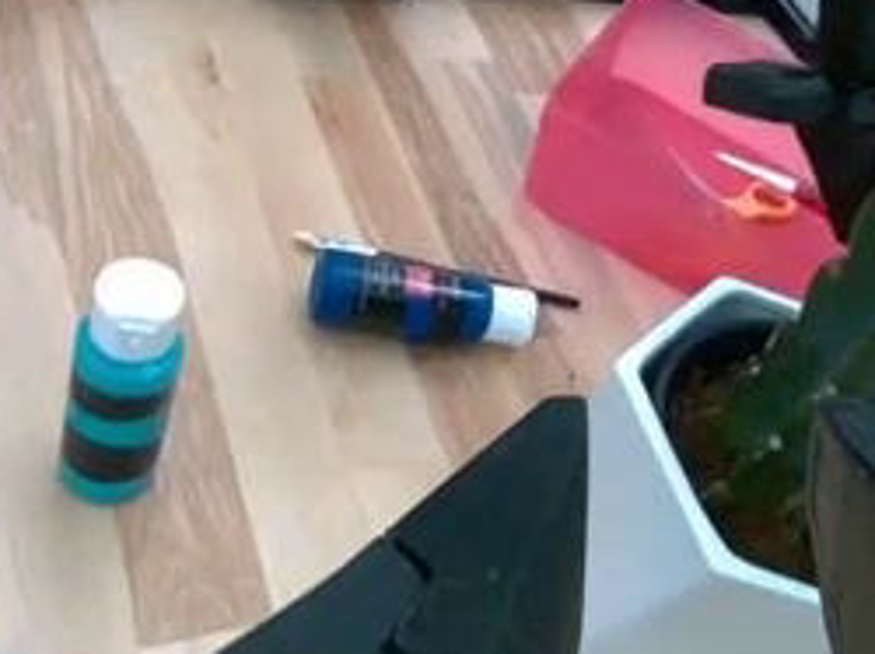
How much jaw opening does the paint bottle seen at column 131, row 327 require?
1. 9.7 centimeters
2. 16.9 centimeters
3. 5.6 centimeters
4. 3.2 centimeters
4. 3.2 centimeters
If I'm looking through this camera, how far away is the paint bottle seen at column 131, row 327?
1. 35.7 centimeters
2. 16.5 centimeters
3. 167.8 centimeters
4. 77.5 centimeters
1. 35.7 centimeters
